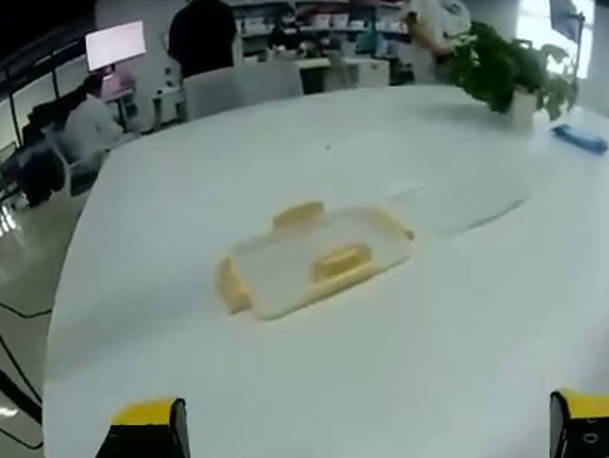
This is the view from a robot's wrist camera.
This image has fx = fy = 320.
How far is the plain white worktop near (375,387) from where the picture was taken? [meters] Round it. Answer in JSON.
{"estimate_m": 0.2}
the camera and the spot at (484,55) more than 2m apart? Answer in JSON.
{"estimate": false}
Depth of the spot at (174,88) from the viewer? [meters] Round it. Answer in JSON.
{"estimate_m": 2.4}
Along the viewing direction, how far away is the spot at (318,33)? [meters] Round it. Answer in JSON.
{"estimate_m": 4.4}
between the spot at (226,66) and the spot at (444,431) which is further from camera
Answer in JSON.
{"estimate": "spot at (226,66)"}
What is the depth value of the spot at (303,31)? [meters] Round it. Answer in JSON.
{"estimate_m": 4.2}
I'd like to know the distance between the plain white worktop near (375,387) and the spot at (303,31). [meters] Round it. Answer in JSON.
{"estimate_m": 5.1}
